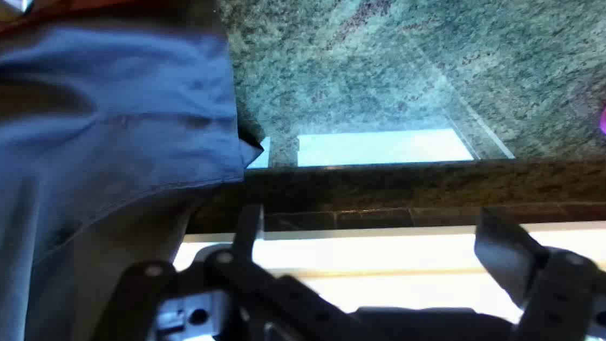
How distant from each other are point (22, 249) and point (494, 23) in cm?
47.6

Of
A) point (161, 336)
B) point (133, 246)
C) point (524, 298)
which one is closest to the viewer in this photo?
point (161, 336)

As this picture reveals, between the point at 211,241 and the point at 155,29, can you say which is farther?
the point at 211,241

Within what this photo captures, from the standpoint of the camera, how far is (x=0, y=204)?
0.961ft

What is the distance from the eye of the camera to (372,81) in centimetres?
44.1

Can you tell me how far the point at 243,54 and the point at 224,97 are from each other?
0.199ft

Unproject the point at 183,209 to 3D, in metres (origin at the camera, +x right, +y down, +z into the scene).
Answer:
(-0.146, 0.048, 0.476)

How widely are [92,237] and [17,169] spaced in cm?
12.3

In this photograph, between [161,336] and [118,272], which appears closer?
[161,336]

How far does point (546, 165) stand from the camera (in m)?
0.51

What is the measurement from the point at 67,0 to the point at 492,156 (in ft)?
1.64

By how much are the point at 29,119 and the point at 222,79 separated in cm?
16.3

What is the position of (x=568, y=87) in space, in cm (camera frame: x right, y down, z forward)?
(29.5, -9.3, 45.2)

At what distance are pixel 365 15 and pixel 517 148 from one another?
257 mm

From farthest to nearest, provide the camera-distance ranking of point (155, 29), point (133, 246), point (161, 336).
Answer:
point (133, 246)
point (155, 29)
point (161, 336)

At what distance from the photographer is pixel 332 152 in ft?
1.62

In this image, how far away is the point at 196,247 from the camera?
46.9 centimetres

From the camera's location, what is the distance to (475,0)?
0.40 m

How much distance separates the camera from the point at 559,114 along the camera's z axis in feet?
1.54

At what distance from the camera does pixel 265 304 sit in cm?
8.9

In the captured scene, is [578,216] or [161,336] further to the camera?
[578,216]

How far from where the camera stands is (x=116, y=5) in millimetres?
333

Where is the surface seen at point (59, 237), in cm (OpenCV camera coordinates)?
(-24.7, 6.8, 39.4)
